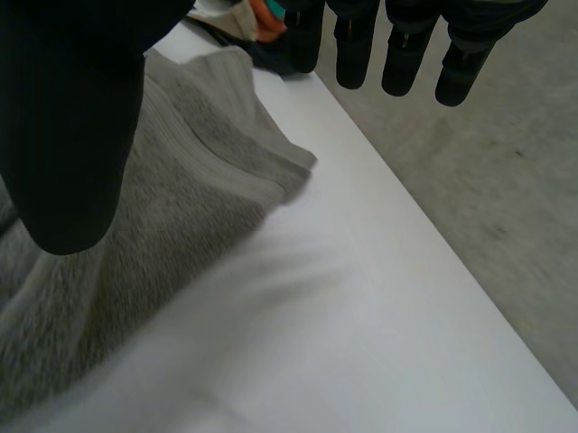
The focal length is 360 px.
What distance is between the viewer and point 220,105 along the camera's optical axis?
36.4cm

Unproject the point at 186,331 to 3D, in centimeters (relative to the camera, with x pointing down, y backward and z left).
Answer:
(7.1, -21.4, 6.0)

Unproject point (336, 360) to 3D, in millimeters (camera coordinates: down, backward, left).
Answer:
(112, -271, -38)

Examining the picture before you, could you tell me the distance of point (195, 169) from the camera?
0.988ft

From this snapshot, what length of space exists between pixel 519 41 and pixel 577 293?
37.1cm

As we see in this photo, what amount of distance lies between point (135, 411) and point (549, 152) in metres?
0.587

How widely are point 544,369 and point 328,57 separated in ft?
2.191

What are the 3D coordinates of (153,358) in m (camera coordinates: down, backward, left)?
(0.079, -0.193, 0.072)

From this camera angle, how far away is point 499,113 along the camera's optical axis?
0.541m

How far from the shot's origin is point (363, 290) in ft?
1.146

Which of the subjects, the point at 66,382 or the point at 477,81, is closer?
the point at 66,382

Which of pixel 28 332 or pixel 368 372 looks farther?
pixel 368 372

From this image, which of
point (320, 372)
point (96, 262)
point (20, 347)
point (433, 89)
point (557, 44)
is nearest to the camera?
point (20, 347)

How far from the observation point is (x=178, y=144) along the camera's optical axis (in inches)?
12.04

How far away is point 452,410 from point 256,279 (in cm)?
21.9

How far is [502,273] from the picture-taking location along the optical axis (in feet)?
1.801

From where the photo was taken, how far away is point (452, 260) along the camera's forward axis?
0.565 m

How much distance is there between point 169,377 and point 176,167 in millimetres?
161

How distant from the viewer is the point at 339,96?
28.79 inches

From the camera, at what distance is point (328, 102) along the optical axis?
2.239 feet

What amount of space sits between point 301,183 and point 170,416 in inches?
10.71

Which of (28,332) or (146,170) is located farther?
(146,170)

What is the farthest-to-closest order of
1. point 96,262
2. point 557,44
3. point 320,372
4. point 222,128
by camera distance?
point 557,44, point 222,128, point 320,372, point 96,262
